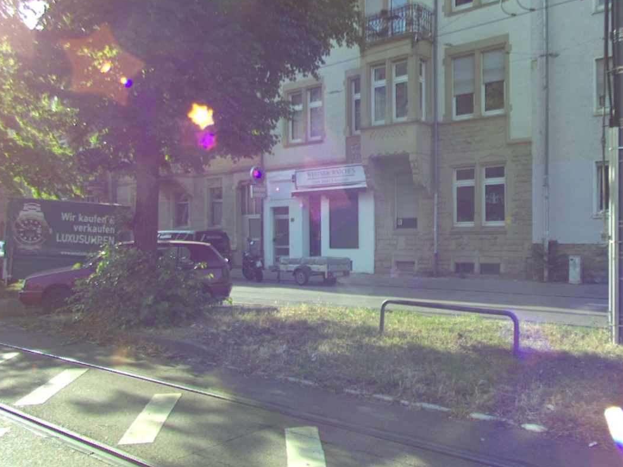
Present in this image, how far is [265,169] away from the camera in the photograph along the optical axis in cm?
2565

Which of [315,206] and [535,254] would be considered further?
[315,206]

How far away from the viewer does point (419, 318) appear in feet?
31.4

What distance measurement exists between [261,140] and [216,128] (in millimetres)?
856

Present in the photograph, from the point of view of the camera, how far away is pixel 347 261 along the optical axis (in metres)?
19.0

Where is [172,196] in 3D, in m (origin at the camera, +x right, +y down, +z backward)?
(-6.94, -1.84, -30.34)

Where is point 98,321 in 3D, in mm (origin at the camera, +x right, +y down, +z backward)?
(-3156, 1273, -9046)

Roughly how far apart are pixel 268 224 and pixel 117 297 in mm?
16482

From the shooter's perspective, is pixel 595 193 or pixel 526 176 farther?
pixel 526 176

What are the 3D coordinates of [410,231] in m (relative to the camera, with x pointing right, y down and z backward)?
(3.51, -0.07, -20.73)

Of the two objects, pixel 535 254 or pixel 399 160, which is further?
pixel 399 160

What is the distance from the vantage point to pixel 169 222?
30.3 metres

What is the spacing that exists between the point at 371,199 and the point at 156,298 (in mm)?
13773

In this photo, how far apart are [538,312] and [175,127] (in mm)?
7346

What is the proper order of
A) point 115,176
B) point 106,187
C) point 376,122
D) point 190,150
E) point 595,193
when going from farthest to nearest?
point 106,187, point 376,122, point 595,193, point 115,176, point 190,150

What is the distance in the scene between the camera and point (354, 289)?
1758cm

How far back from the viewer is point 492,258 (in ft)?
61.2

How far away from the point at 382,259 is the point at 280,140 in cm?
1110

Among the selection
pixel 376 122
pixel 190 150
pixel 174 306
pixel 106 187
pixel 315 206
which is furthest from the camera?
pixel 106 187

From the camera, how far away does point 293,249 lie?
2457cm

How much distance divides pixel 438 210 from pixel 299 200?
6.46 m

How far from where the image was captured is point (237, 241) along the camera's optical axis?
27.0m

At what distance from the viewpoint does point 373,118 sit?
2091 centimetres
